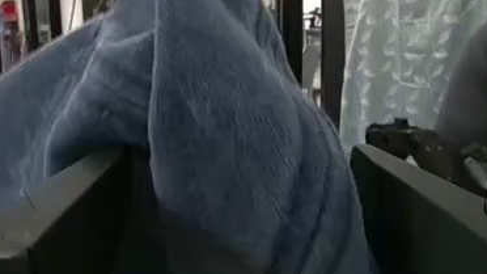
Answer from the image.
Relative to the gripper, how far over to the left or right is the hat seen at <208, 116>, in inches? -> About 0.4 inches to the left, I think.
